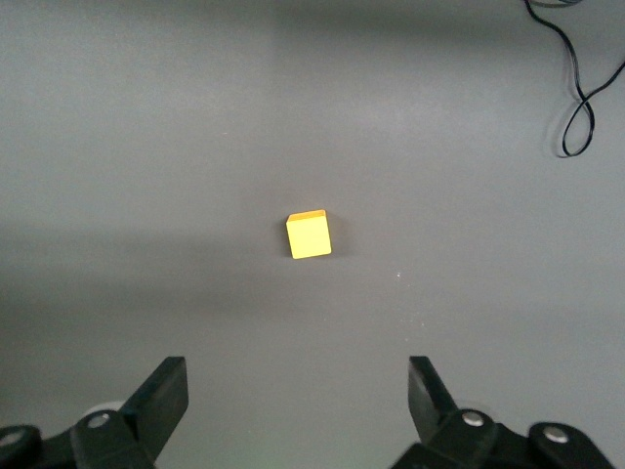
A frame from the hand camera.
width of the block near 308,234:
0.052 metres
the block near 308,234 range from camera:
0.479 metres
